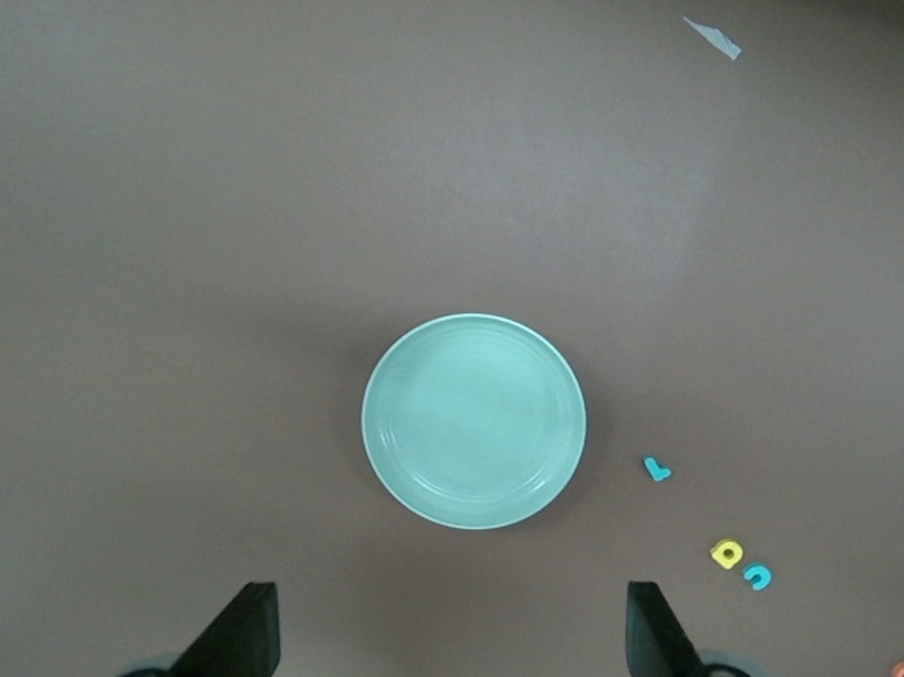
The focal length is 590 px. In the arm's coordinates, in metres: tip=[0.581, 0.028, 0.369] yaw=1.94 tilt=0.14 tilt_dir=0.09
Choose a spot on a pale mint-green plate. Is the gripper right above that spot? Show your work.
Pale mint-green plate: pixel (475, 406)
Where the gripper would land: (496, 347)
Gap right in the image ≈ -0.020 m
Gap up in the image ≈ -0.054 m
Image right, in the arm's axes = (cos(yaw), sin(yaw)) = (cos(1.94), sin(1.94)) = (-0.361, 0.933)
Image up, in the arm's axes = (-sin(yaw), cos(yaw)) = (-0.933, -0.361)
Move = gap right * image right + gap up * image up = -0.020 * (-0.361, 0.933) + (-0.054) * (-0.933, -0.361) = (0.058, 0.001) m
New position = tip + move = (0.581, 0.028) + (0.058, 0.001) = (0.639, 0.029) m
Length of the move = sqrt(0.058^2 + 0.001^2) = 0.058 m
Lined up (within 0.02 m)? 0.058 >= 0.02, so no
